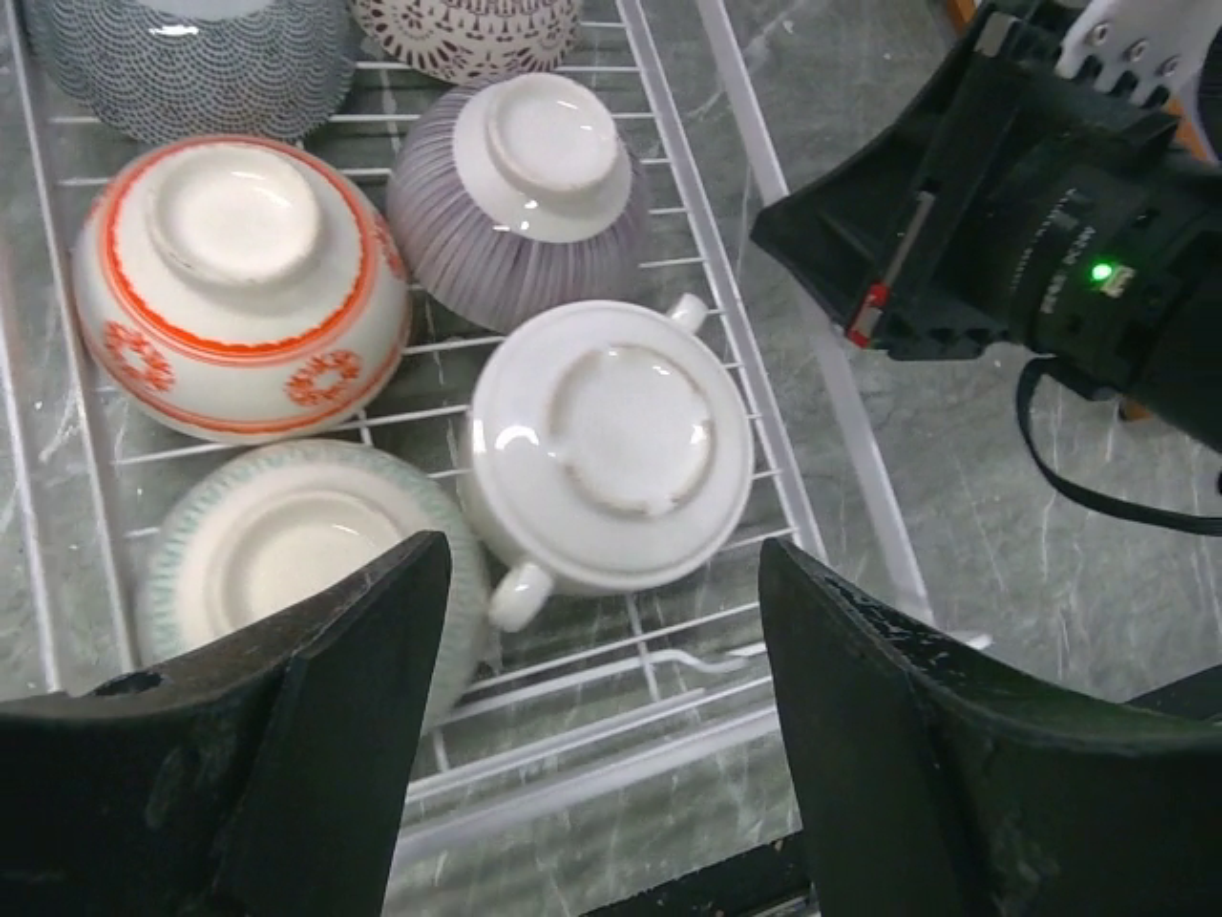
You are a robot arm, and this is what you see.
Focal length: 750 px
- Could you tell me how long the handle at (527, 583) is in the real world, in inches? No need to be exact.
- about 1 inch
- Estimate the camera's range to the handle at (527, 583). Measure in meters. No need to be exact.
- about 0.24 meters
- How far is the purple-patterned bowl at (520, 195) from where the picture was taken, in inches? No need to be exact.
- about 10 inches
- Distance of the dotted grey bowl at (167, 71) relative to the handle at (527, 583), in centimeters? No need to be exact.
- about 22 centimeters
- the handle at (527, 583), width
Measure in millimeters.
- about 15 millimeters
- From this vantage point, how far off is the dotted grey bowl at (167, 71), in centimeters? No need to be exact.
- about 26 centimeters
